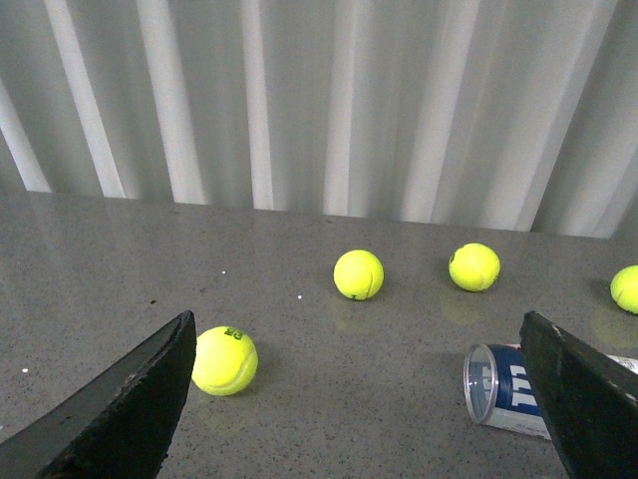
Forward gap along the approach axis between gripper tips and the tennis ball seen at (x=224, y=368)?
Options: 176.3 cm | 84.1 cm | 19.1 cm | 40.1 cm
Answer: 19.1 cm
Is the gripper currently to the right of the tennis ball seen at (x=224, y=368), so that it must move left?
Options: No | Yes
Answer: Yes
